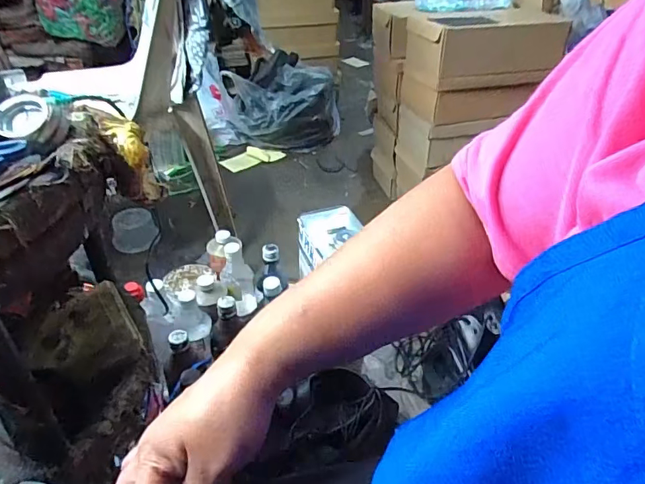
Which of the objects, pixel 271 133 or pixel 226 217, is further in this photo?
pixel 271 133

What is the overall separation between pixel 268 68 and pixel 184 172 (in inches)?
18.98

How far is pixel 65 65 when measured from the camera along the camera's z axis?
1.562 metres

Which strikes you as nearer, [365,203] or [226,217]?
[226,217]

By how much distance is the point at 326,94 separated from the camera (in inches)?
68.11

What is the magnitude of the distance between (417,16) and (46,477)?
1093 millimetres

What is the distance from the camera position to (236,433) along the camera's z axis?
0.921ft

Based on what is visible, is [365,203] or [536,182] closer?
[536,182]

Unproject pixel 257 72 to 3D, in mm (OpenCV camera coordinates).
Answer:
(-221, -576, 1627)

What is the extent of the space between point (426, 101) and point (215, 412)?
0.956 metres

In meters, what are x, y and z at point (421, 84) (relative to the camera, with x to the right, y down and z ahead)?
(0.227, -0.360, 1.097)

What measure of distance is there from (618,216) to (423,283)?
14.6 centimetres

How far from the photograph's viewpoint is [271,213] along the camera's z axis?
1.390m

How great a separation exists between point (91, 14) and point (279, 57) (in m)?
0.612

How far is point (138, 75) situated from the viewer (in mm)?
1082

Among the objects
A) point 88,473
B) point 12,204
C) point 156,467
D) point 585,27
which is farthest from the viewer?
point 585,27

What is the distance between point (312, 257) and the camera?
885 millimetres

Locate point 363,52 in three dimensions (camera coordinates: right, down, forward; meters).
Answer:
(0.218, -0.998, 2.527)

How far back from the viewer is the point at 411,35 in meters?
1.096

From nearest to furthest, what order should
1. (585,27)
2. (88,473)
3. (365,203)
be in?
(88,473), (585,27), (365,203)

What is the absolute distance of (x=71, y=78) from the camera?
1086 mm

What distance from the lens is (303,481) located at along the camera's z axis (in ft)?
1.100

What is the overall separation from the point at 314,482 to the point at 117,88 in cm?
102.8
